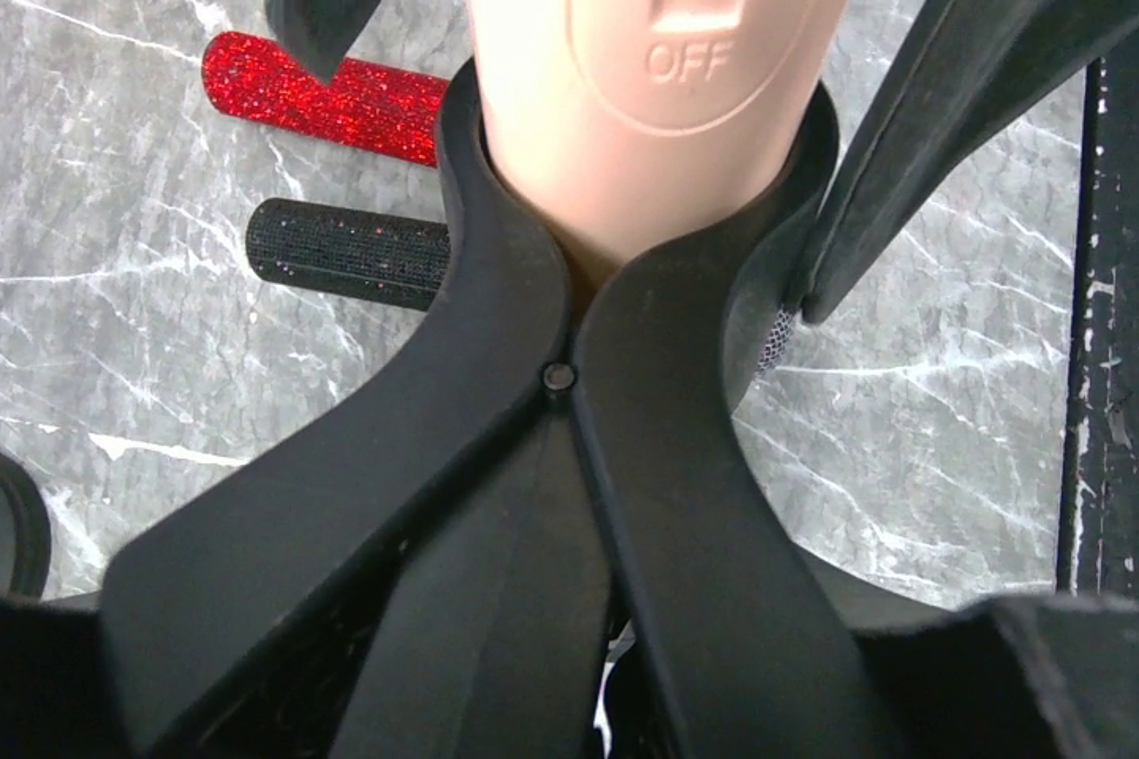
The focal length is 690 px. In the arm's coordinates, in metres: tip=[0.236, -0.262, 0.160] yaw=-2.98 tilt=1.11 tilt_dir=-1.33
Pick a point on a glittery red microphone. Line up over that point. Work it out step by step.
Glittery red microphone: at (367, 111)
Going straight down, the gripper lands at: (541, 463)
Offset right in the image ≈ -0.105 m
Offset up in the image ≈ 0.169 m
Image right, in the arm's axes = (cos(yaw), sin(yaw)) = (cos(-2.98), sin(-2.98)) = (-0.987, -0.161)
Image up, in the arm's axes = (-sin(yaw), cos(yaw)) = (0.161, -0.987)
Move = offset right × image right + offset up × image up = -0.105 × (-0.987, -0.161) + 0.169 × (0.161, -0.987) = (0.131, -0.150) m
New position = tip + move = (0.236, -0.262) + (0.131, -0.150) = (0.367, -0.412) m
Length of the move = √(0.131² + (-0.150)²) = 0.199 m
Lined up already (within 0.02 m)? 0.199 ≥ 0.02, so no
